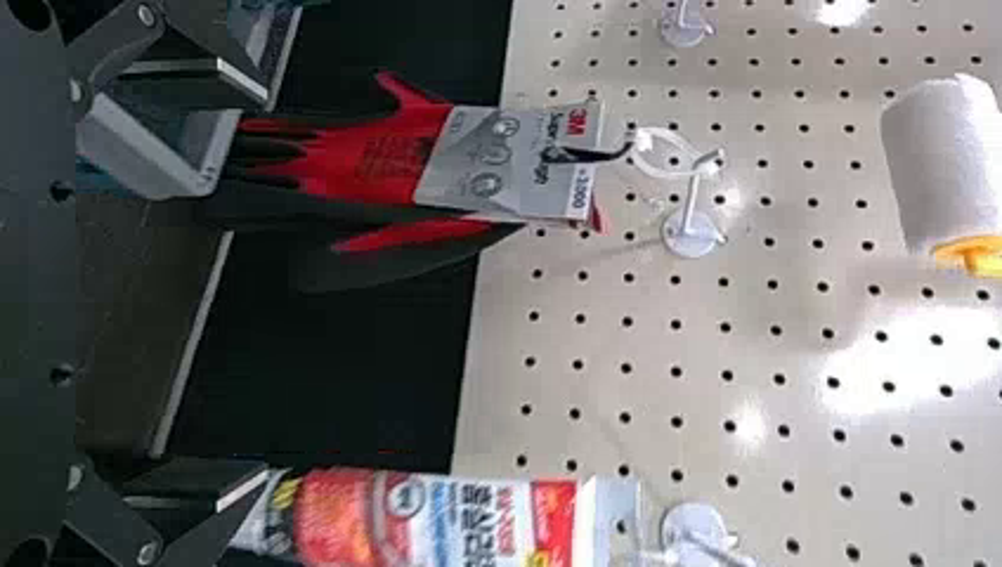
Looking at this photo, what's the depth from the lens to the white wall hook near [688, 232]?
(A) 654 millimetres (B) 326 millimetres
B
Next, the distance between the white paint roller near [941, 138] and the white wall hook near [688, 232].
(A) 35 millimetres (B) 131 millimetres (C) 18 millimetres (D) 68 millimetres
B
